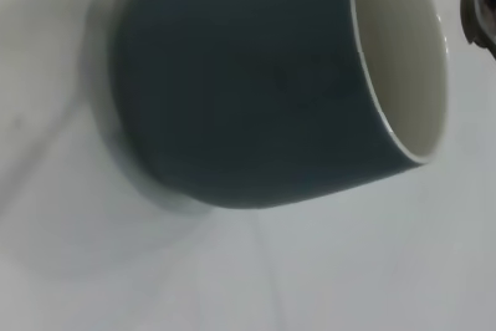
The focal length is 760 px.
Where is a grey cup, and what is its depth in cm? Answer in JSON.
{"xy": [260, 62], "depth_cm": 21.1}
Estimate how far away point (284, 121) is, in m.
0.214
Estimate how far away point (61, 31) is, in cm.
24.0
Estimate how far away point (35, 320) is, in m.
0.216
